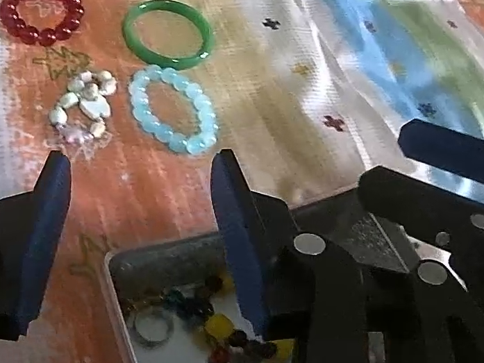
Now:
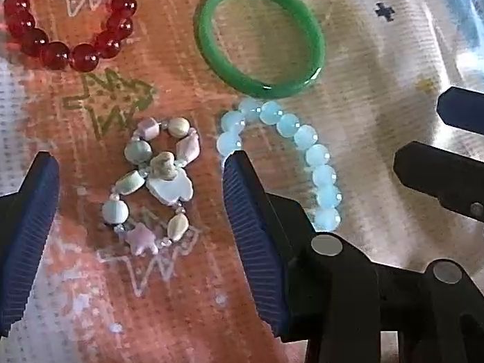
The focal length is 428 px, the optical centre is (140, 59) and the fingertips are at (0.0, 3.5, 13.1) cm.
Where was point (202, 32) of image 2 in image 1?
[127, 29]
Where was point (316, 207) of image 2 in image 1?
[199, 132]
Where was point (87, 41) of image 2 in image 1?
[51, 27]
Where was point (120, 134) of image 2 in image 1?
[66, 79]
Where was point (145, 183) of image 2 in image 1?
[78, 101]
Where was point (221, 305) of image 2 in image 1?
[125, 181]
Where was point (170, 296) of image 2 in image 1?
[89, 170]
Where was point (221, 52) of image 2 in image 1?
[139, 41]
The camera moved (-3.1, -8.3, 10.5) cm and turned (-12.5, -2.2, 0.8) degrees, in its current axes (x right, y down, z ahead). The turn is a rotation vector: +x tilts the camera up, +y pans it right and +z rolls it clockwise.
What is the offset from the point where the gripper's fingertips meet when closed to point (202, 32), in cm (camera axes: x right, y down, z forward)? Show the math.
In image 1: (127, 29)
Lens distortion: small
With the camera's turn undone = (127, 29) rotated by (12.5, 2.2, -0.8) degrees = (142, -68)
Disparity in y = -68 - 32 = -100 px
Pixels from centre = -68 - 59 = -127 px
Depth = (focal length × move down - pixels from centre × move ahead) / disparity = (428 × (-8.3) - (-127) × 10.5) / (-100) = (-3552.4 - (-1333.5)) / (-100) = -2218.9 / (-100) = 22.2 cm
Right of the camera = (x - centre x) × depth / focal length = (202 - 140) × 22.2 / 428 = 3.2 cm
Down from the camera = (y - centre y) × depth / focal length = (32 - 59) × 22.2 / 428 = -1.4 cm
Offset = (right, down, depth) - fingertips = (3.2, -1.4, 22.2) - (0.0, 3.5, 13.1) = (3.2, -4.9, 9.1) cm
Would closing now pinch that exact spot? no
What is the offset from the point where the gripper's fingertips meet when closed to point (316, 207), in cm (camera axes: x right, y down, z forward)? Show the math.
In image 1: (199, 132)
Lens distortion: too large to triangulate
Estimated depth ≈ 17.7 cm
Right of the camera ≈ 8.1 cm
Down from the camera ≈ 6.8 cm
Offset = (right, down, depth) - fingertips = (8.1, 6.8, 17.7) - (0.0, 3.5, 13.1) = (8.1, 3.3, 4.6) cm
Would closing now pinch that exact spot? no
